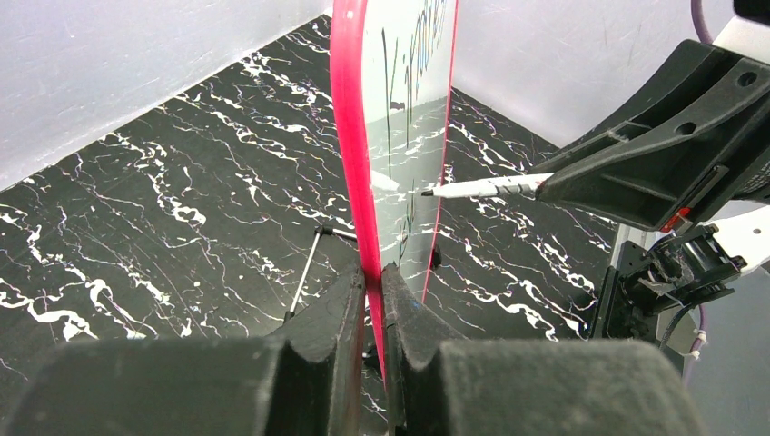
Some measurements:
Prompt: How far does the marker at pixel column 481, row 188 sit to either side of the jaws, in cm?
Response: 6.1 cm right.

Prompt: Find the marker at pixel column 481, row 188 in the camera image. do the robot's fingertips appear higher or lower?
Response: Lower.

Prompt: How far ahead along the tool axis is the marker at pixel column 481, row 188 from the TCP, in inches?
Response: 3.0 in.

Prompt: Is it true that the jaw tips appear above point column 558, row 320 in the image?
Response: Yes.

